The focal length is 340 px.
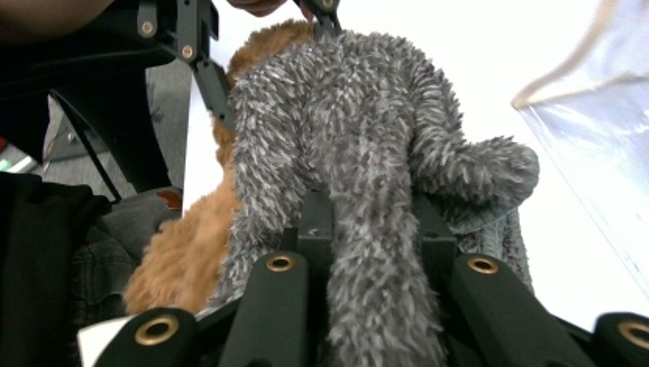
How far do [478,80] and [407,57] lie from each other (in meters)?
0.24

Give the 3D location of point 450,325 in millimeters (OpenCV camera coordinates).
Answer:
(26, 29, 69)

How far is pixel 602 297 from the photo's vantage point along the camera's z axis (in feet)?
0.69

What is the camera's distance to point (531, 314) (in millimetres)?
55

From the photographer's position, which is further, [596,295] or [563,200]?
[563,200]

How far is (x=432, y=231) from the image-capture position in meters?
0.08

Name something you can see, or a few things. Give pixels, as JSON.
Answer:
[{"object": "brown fur", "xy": [184, 255]}]

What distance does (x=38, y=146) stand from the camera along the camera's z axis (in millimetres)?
1120

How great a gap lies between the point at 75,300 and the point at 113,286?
0.03 m

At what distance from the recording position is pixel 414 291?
0.216ft

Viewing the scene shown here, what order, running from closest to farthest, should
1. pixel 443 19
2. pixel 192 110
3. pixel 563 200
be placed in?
1. pixel 563 200
2. pixel 192 110
3. pixel 443 19

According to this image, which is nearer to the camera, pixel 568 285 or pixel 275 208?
pixel 275 208

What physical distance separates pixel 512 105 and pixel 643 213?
127 millimetres

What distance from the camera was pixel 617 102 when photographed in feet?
0.97

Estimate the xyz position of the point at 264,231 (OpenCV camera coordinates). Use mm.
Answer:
(-16, 13, 93)

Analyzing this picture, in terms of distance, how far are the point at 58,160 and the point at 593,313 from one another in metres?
1.57

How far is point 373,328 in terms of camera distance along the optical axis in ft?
0.20

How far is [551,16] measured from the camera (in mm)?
371
